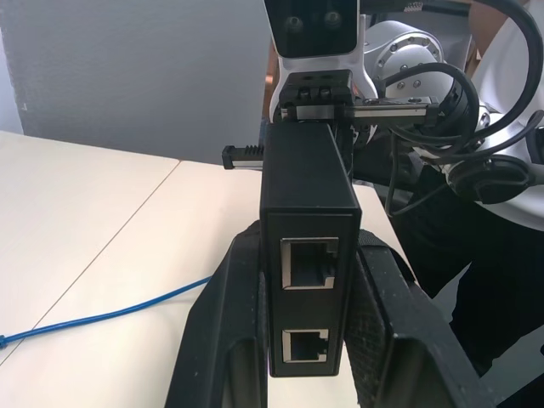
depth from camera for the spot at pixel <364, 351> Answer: 0.068 meters
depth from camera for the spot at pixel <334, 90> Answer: 0.166 meters
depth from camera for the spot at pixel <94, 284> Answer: 0.356 meters
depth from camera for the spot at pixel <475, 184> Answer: 0.291 meters
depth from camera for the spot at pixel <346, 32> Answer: 0.156 meters
